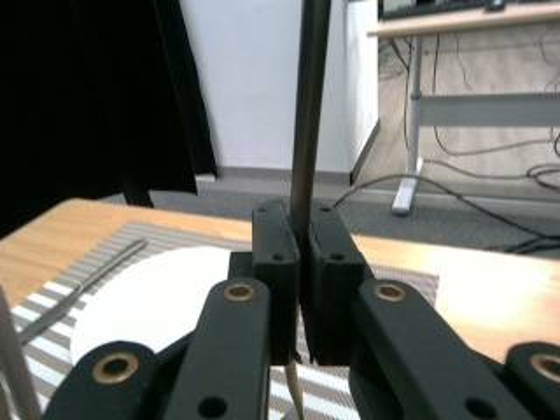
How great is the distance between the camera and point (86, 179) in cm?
141.1

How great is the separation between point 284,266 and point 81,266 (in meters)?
0.500

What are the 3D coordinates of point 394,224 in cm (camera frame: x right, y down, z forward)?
(46.2, 6.0, 157.2)

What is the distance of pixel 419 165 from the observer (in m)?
1.937

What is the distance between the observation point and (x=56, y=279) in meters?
0.477

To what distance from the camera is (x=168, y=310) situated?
1.308 feet

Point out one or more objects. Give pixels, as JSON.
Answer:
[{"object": "fork handle", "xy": [310, 105]}]

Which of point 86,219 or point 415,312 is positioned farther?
point 86,219

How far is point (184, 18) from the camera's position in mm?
1767

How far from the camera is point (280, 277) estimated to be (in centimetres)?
7.8

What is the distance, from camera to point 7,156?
1.137 metres

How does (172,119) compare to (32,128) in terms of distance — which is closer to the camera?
(32,128)

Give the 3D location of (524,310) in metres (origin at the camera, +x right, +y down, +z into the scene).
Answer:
(0.219, 0.091, 0.353)

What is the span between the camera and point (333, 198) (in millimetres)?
1812

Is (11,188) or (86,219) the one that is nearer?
(86,219)

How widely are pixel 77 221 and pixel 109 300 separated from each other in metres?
0.263

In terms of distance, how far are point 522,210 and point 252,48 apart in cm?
130.9

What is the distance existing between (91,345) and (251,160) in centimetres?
171.9
